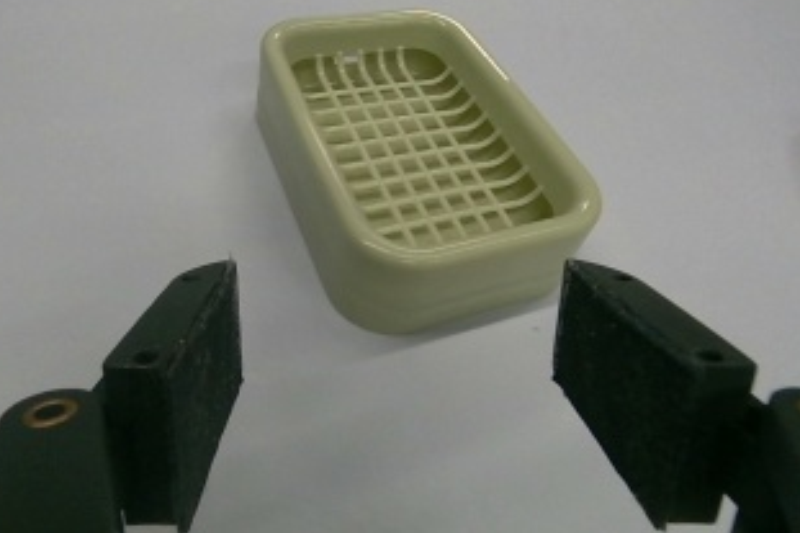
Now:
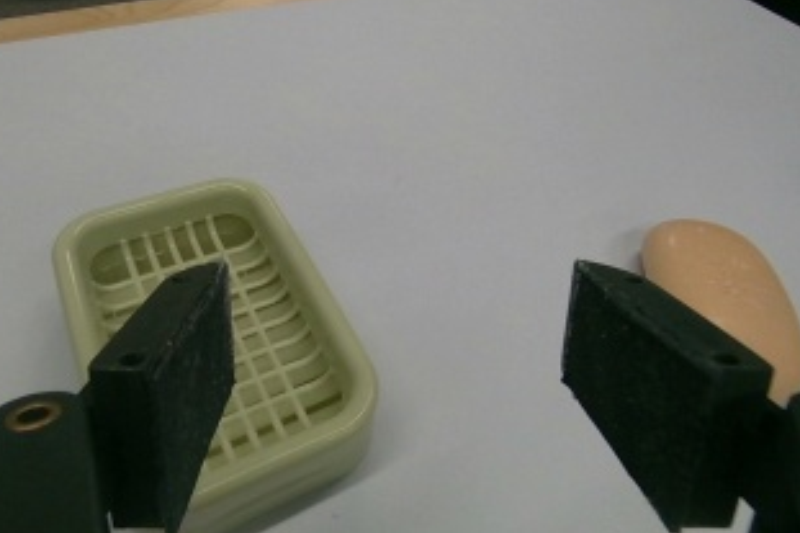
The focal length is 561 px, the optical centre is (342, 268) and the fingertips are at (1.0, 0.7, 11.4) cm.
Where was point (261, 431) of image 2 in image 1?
[464, 222]
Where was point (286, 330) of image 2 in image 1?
[486, 154]
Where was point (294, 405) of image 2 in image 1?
[499, 213]
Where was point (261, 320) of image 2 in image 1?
[459, 142]
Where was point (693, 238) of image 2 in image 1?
out of view
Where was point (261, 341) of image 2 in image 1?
[461, 159]
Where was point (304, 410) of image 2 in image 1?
[509, 218]
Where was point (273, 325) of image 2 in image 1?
[472, 149]
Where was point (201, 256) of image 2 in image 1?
[393, 83]
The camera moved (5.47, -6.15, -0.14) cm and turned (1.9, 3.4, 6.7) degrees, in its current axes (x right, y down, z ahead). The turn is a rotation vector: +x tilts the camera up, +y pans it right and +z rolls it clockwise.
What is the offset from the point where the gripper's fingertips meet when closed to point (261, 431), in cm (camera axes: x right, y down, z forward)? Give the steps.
Same point in image 1: (464, 222)
Lens distortion: small
Corrected for the turn = (464, 222) rotated by (-1.9, -3.4, -6.7) degrees = (424, 229)
Shift in y = 229 - 431 = -202 px
Pixels from centre = 229 - 268 = -39 px
Depth = (focal length * move down - pixels from centre * move ahead) / shift = (561 * (-6.15) - (-39) * (-0.14)) / (-202) = (-3450.15 - 5.46) / (-202) = -3455.61 / (-202) = 17.1 cm
Right of the camera = (x - centre x) * depth / focal length = (261 - 342) * 17.1 / 561 = -2.5 cm
Down from the camera = (y - centre y) * depth / focal length = (431 - 268) * 17.1 / 561 = 5.0 cm
Offset = (right, down, depth) - fingertips = (-2.5, 5.0, 17.1) - (1.0, 0.7, 11.4) = (-3.5, 4.3, 5.7) cm
Between the fingers? no
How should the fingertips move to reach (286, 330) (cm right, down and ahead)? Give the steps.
Same point in image 1: (486, 154)
Lens distortion: small
Corrected for the turn = (486, 154) rotated by (-1.9, -3.4, -6.7) degrees = (437, 161)
Shift in y = 161 - 330 = -169 px
Pixels from centre = 161 - 268 = -107 px
Depth = (focal length * move down - pixels from centre * move ahead) / shift = (561 * (-6.15) - (-107) * (-0.14)) / (-169) = (-3450.15 - 14.98) / (-169) = -3465.13 / (-169) = 20.5 cm
Right of the camera = (x - centre x) * depth / focal length = (286 - 342) * 20.5 / 561 = -2.0 cm
Down from the camera = (y - centre y) * depth / focal length = (330 - 268) * 20.5 / 561 = 2.3 cm
Offset = (right, down, depth) - fingertips = (-2.0, 2.3, 20.5) - (1.0, 0.7, 11.4) = (-3.0, 1.6, 9.1) cm
Between the fingers? no
